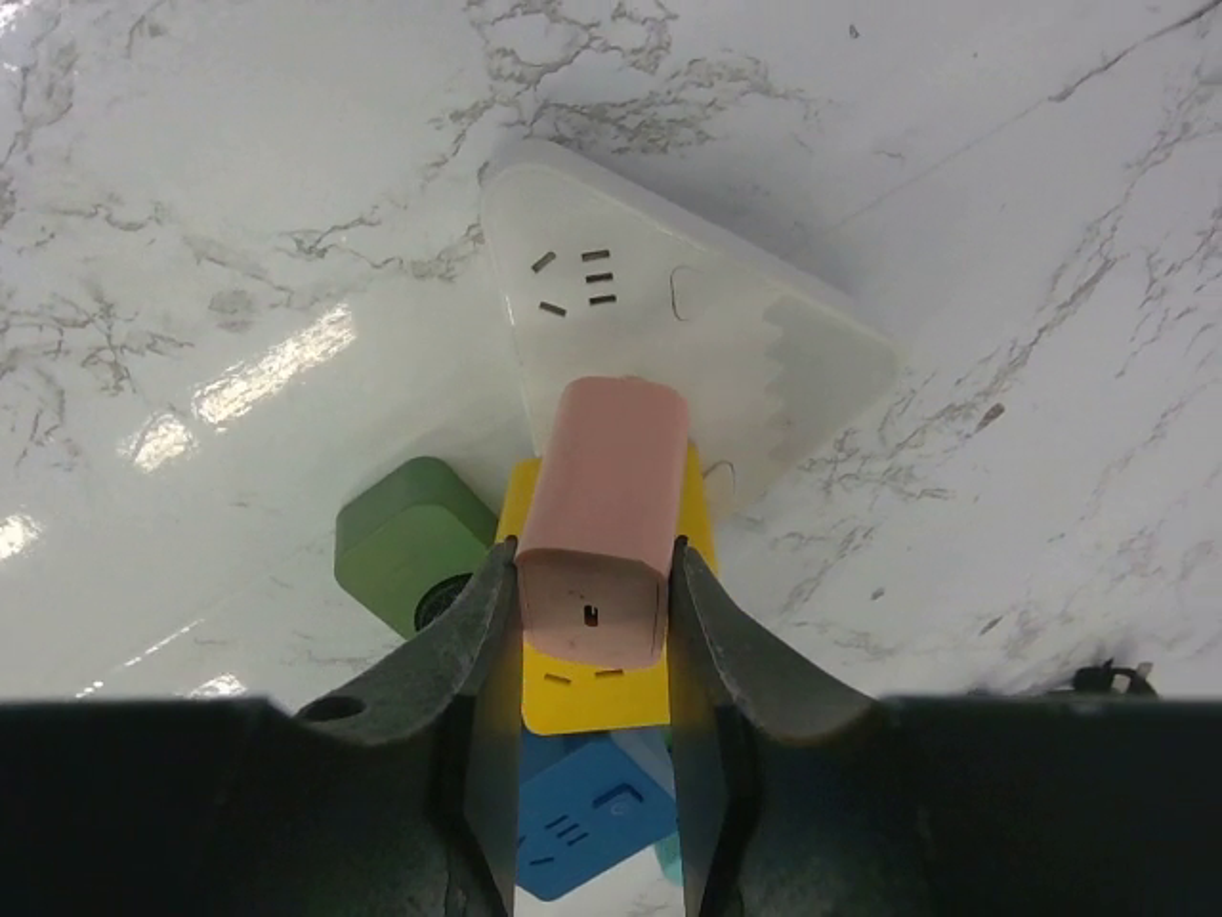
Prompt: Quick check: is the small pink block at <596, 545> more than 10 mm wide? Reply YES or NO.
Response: YES

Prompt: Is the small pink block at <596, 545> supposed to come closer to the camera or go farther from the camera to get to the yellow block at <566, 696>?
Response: farther

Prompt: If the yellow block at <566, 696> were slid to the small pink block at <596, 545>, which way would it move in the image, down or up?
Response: up

